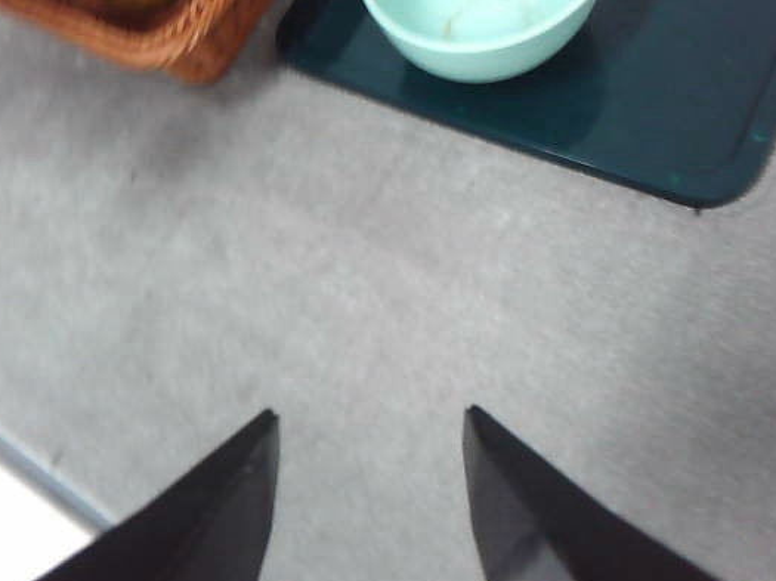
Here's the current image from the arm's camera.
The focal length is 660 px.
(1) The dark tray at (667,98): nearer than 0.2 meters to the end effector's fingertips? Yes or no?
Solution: no
